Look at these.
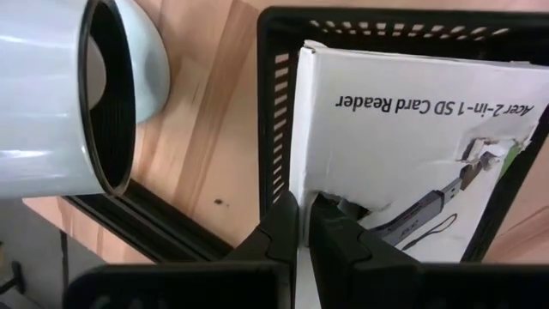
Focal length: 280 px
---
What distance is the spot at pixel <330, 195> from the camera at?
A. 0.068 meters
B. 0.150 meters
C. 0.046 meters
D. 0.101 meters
D

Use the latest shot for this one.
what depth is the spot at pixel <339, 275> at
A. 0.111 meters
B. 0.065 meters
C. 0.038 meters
B

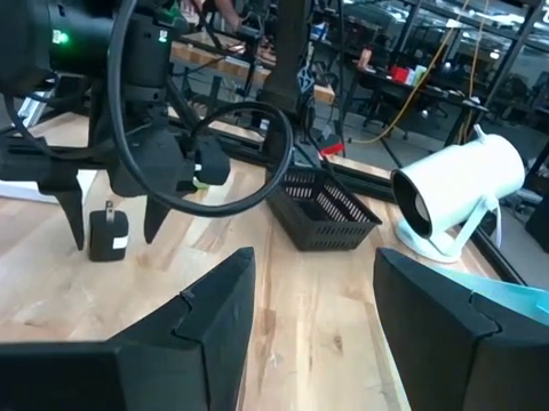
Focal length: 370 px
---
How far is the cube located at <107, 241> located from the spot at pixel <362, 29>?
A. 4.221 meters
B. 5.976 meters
A

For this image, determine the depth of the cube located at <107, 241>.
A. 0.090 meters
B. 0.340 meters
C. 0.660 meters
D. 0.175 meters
B

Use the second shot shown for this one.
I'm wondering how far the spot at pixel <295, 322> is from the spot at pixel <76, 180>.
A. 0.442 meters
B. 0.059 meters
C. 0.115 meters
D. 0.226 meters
D

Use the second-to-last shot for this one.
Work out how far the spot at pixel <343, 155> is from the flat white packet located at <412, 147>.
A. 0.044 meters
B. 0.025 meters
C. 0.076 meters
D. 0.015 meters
B

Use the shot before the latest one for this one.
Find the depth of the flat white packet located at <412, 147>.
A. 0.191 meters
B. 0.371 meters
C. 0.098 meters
C

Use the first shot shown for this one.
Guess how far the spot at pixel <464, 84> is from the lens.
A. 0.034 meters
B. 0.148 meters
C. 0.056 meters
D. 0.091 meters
D

